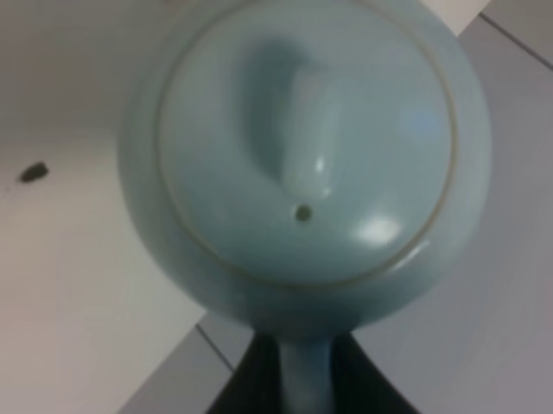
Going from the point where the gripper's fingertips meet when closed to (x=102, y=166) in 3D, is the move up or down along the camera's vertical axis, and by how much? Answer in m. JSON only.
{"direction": "up", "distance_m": 0.049}

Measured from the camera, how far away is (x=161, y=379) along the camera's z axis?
507mm

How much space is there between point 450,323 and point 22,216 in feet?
1.330

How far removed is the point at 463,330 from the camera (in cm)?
49.8

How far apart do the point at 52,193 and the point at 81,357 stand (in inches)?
5.16

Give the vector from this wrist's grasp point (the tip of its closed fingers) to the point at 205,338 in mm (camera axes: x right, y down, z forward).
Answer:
(-74, 95, 392)

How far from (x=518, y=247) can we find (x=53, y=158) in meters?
0.433

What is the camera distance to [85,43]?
0.574 ft

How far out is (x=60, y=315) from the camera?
0.280 meters

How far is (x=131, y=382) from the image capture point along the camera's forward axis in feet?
1.333

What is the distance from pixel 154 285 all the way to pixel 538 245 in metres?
0.365

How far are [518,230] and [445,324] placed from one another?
0.366 ft

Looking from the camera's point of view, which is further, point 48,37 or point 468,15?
point 468,15

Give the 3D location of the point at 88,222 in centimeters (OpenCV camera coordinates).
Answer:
(-8.6, 0.6, 24.0)

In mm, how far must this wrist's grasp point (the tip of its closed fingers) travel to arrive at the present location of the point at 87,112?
126

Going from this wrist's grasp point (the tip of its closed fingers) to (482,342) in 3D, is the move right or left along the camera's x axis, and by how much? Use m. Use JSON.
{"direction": "right", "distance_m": 0.190}

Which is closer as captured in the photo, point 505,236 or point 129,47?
point 129,47

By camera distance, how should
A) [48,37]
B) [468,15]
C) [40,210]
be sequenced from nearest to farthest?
[48,37], [40,210], [468,15]

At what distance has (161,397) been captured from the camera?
508mm

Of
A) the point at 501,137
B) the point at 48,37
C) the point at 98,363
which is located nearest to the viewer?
the point at 98,363

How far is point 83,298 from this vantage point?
282 mm

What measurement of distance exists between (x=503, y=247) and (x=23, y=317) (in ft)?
1.350

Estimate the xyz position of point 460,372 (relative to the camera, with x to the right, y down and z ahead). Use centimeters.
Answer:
(17.4, 15.3, 49.8)

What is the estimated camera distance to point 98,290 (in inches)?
11.30

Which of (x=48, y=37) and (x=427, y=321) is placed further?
(x=427, y=321)

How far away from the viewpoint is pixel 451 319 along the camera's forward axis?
497mm

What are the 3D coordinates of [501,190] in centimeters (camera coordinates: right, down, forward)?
(21.1, -1.9, 49.0)
